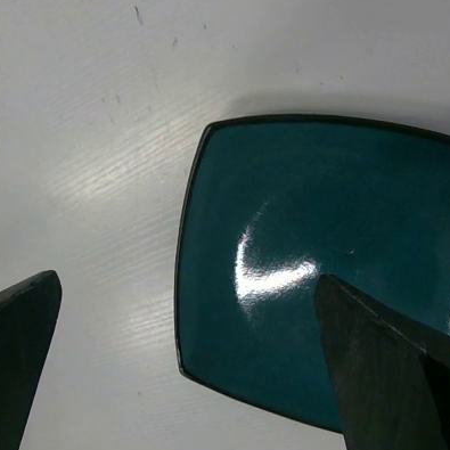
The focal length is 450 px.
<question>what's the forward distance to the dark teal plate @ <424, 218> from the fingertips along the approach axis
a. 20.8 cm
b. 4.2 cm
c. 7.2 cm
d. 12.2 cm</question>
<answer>c. 7.2 cm</answer>
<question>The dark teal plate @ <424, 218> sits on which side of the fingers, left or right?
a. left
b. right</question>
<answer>b. right</answer>
